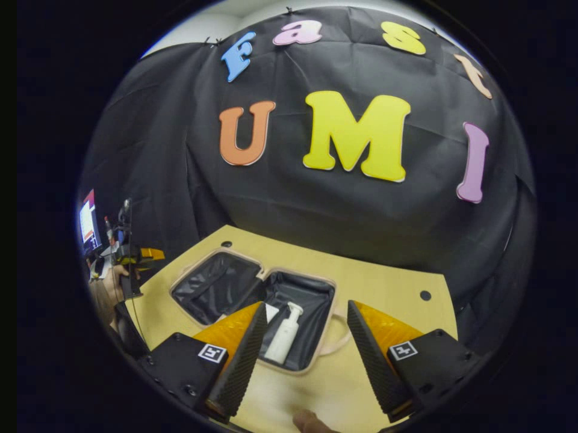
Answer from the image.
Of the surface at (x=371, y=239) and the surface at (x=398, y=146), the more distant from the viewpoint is the surface at (x=371, y=239).
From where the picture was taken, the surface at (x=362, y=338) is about 92 mm away.
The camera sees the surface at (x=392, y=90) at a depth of 411 mm.
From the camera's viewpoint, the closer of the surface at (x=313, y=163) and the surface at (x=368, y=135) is the surface at (x=368, y=135).
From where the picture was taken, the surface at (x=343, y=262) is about 687 mm away.
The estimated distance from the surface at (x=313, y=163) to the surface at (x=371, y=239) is 386 mm.
